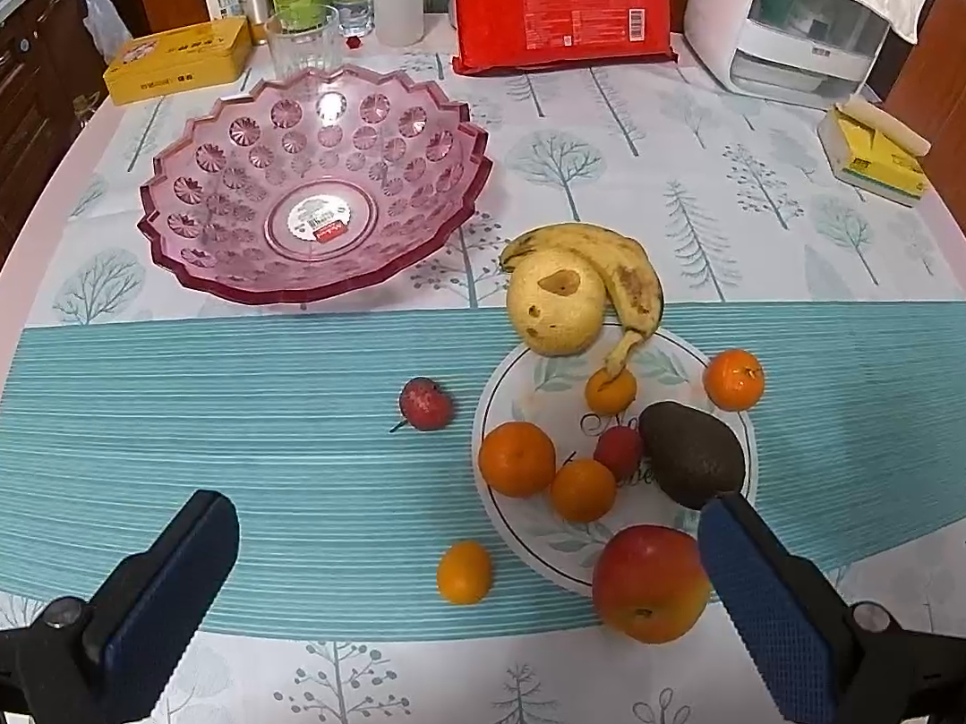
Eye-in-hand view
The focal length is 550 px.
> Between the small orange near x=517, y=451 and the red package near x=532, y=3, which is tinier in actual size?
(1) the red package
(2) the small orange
2
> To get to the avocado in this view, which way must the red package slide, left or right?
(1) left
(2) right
2
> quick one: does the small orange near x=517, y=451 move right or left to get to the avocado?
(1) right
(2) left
1
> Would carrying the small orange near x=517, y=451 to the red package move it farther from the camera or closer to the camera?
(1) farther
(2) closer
1
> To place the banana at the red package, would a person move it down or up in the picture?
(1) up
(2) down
1
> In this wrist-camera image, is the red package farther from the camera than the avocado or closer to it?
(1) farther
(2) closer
1
